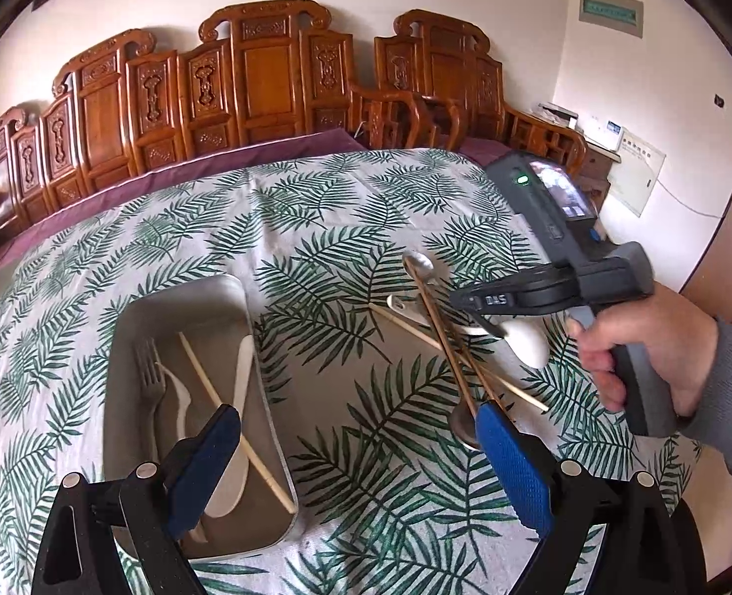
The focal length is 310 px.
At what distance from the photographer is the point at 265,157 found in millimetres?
895

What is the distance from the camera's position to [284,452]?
19.0cm

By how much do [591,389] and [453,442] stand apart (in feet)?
0.55

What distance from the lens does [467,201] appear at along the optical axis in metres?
0.49

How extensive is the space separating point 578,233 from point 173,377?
1.019 ft

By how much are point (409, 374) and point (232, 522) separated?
0.589 ft

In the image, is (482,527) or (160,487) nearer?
(160,487)

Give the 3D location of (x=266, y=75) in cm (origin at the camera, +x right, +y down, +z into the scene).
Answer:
(-37.6, -87.9, 91.8)

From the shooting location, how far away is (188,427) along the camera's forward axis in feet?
0.62

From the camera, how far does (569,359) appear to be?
0.869 ft

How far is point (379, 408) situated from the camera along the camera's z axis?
22.2 centimetres

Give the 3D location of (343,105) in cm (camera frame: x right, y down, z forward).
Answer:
(-8.6, -79.5, 107.9)

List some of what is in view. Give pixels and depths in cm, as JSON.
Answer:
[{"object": "white plastic spoon", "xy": [238, 380], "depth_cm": 22.1}, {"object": "chopstick", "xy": [209, 385], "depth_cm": 21.4}, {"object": "grey metal tray", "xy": [126, 341], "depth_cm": 19.9}, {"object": "white ladle", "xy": [528, 342], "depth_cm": 25.0}, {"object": "purple undercloth", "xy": [160, 181], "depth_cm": 80.7}, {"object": "fork", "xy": [149, 380], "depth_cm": 21.0}]

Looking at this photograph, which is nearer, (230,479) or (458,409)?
(230,479)

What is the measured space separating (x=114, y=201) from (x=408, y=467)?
112.5 centimetres

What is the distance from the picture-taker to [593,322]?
0.14 meters

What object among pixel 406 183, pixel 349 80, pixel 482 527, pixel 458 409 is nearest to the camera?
pixel 482 527

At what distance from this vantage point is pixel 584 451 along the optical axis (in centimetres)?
19.2
